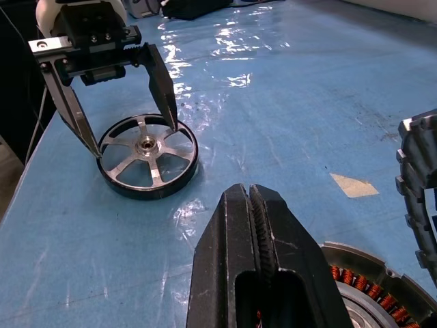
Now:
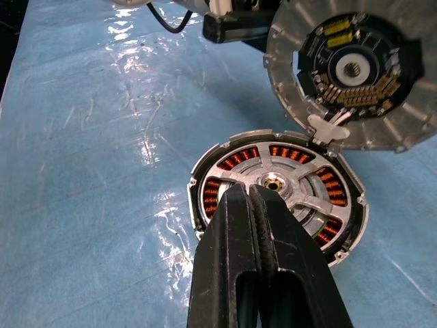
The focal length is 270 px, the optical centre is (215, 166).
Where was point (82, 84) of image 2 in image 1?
hidden
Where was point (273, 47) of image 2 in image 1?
moved
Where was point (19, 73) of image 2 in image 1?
[59, 122]
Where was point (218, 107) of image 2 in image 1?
hidden
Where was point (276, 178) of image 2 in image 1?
out of view
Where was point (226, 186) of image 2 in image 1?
out of view
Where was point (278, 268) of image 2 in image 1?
on the gripper
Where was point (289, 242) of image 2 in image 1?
on the gripper
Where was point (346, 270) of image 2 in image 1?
out of view
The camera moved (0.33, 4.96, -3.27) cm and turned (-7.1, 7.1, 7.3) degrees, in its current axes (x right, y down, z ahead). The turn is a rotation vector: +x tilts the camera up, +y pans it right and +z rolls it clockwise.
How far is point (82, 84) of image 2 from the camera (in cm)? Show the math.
In image 1: hidden, so can't triangulate
Depth ≈ 29.2 cm
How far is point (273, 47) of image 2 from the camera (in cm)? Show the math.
In image 1: it moved, so can't triangulate
Depth ≈ 12.6 cm
